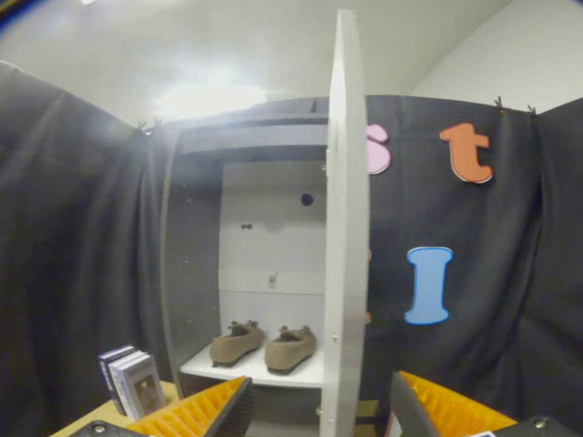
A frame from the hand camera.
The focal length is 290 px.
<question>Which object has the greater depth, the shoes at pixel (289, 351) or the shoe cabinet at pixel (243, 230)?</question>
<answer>shoe cabinet</answer>
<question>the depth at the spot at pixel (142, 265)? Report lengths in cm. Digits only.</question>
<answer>104.0</answer>
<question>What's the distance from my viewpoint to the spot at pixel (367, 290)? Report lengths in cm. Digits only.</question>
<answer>85.9</answer>
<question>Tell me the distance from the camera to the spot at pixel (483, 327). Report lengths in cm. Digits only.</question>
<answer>72.8</answer>
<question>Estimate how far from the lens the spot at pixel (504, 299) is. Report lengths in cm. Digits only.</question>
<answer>72.7</answer>
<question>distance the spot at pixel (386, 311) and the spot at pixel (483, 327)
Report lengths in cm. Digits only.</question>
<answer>35.4</answer>
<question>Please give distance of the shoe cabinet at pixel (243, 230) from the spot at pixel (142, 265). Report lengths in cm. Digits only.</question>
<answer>52.8</answer>
